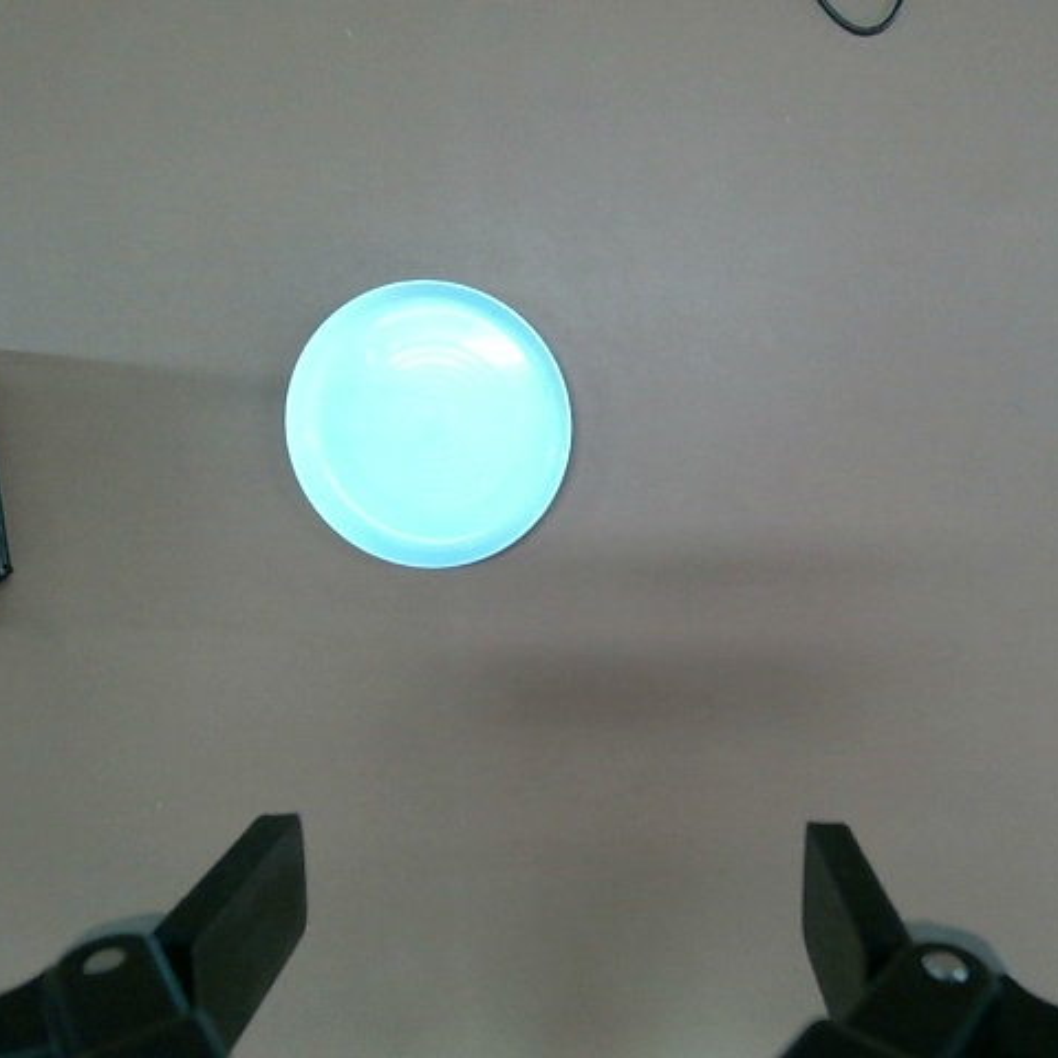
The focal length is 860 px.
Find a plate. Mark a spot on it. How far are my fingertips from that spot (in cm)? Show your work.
Where the fingertips would meet: at (562, 843), depth: about 16.4 cm
Plate: at (428, 419), depth: about 56.6 cm
Forward = object depth - fingertip depth = 56.6 - 16.4 = 40.2 cm
Right of the fingertips: about -11.5 cm
Down from the fingertips: about -13.4 cm
Straight-line distance = sqrt(forward^2 + right^2 + down^2) = sqrt(40.2^2 + (-11.5)^2 + (-13.4)^2) = 43.9 cm
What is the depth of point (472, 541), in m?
0.57
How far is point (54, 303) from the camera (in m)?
0.56
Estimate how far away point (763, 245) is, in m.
0.56
